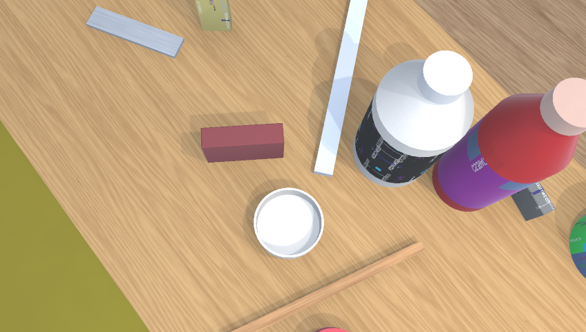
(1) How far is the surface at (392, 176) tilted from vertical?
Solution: 0°
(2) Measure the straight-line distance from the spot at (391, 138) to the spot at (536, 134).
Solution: 3 in
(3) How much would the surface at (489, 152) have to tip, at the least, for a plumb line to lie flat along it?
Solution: 0°
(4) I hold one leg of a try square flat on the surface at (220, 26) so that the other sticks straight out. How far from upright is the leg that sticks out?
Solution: 90°
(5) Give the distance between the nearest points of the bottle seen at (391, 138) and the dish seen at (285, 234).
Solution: 2 in
